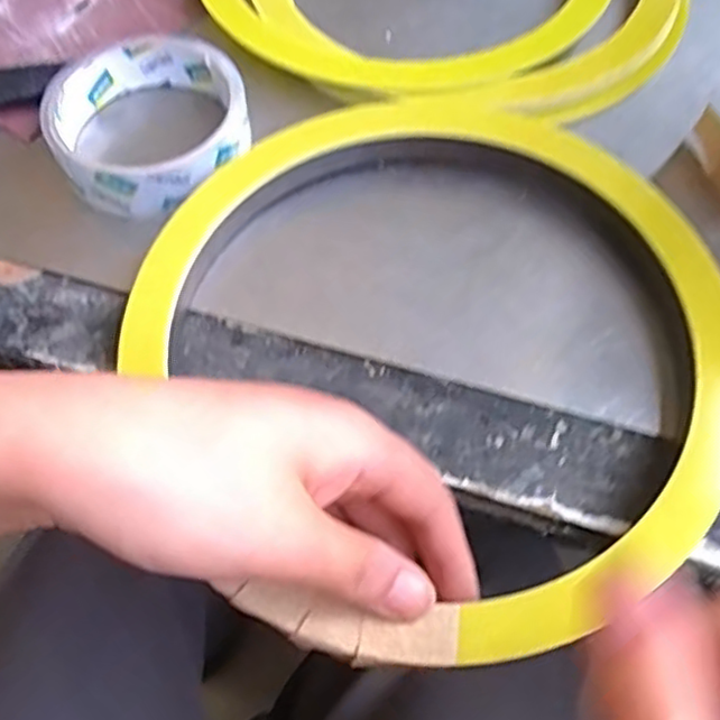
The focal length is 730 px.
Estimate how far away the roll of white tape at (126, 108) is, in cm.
32.9
